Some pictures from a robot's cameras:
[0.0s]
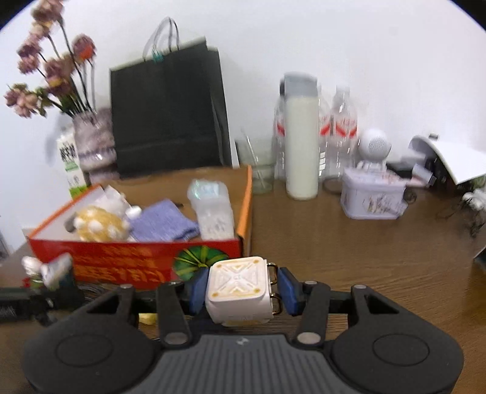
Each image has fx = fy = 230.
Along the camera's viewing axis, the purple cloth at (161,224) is 0.34 m out.
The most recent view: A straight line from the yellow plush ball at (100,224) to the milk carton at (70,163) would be 0.37 m long.
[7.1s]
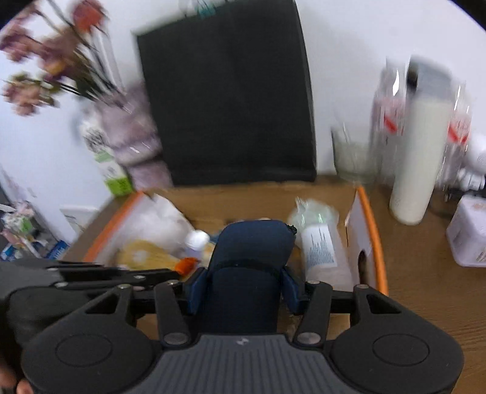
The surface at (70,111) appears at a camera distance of 0.47 m.
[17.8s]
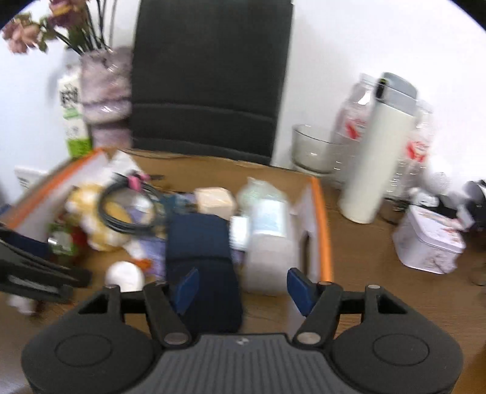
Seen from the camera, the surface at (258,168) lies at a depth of 0.28 m.
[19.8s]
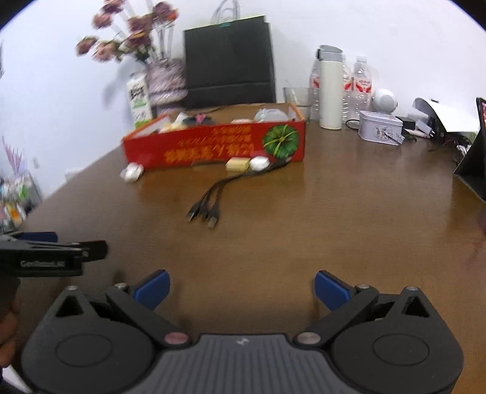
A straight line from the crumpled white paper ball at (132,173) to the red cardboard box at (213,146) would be 0.15 m long.
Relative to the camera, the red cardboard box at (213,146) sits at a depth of 0.35 m.
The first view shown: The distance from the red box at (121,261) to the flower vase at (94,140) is 0.39 m.
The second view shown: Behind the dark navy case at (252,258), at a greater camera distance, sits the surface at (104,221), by 0.30 m.
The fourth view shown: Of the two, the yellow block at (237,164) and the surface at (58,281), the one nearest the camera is the surface at (58,281).
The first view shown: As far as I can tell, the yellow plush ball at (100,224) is 0.28 m from the camera.
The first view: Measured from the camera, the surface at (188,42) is 0.40 m away.
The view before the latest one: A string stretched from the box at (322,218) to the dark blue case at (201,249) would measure 0.12 m.
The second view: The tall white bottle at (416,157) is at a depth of 0.21 m.
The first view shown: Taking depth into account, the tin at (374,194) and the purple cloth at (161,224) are 0.34 m apart.
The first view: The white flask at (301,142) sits 0.36 m from the camera.
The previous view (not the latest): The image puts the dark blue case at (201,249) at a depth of 0.21 m.
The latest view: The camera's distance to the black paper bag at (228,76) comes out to 0.53 m.
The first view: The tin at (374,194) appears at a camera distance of 0.31 m.
